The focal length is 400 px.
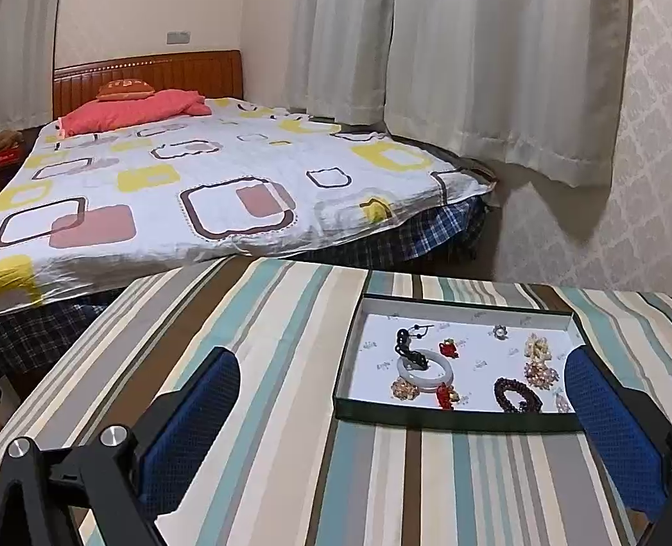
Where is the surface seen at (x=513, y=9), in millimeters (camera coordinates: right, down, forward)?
(480, -755, 865)

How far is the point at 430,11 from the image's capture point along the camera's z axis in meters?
1.049

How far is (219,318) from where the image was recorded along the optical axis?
0.571 metres

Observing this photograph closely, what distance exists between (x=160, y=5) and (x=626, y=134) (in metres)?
2.766

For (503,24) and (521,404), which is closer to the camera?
(521,404)

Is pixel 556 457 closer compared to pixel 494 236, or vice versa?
pixel 556 457

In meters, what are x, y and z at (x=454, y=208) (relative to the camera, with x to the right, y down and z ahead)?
(0.337, -0.184, 1.086)

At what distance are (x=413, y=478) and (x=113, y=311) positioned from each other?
1.657 ft

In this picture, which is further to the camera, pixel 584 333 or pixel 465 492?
pixel 584 333

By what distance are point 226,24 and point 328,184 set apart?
221.5 centimetres

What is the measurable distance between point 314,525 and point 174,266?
1.814 feet

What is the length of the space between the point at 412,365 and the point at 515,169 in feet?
2.895

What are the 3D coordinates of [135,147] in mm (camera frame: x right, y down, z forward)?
(-794, -456, 1337)

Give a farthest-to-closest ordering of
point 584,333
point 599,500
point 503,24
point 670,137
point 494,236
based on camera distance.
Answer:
point 494,236 → point 503,24 → point 670,137 → point 584,333 → point 599,500

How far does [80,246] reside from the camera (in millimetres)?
636

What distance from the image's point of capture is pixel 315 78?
1.600 m

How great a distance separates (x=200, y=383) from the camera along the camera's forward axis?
98 millimetres

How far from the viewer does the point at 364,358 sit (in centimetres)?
50.5

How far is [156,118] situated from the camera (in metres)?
1.896

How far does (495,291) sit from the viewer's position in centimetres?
66.4

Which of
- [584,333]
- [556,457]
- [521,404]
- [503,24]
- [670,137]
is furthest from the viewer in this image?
[503,24]

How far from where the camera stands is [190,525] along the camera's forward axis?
291 mm

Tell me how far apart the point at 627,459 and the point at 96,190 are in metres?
1.087
